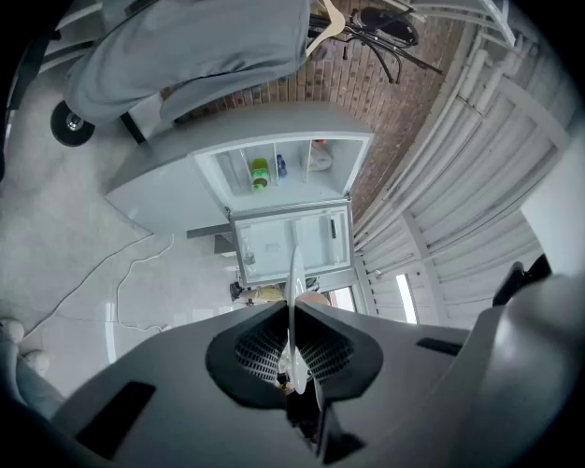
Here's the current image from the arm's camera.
Between point (384, 176) and point (334, 186), the one closer to the camera is point (334, 186).
Measured point to point, point (320, 195) and point (224, 266) are 191.4 cm apart.
The nearer to the camera, of point (216, 114) and point (224, 266), is point (216, 114).
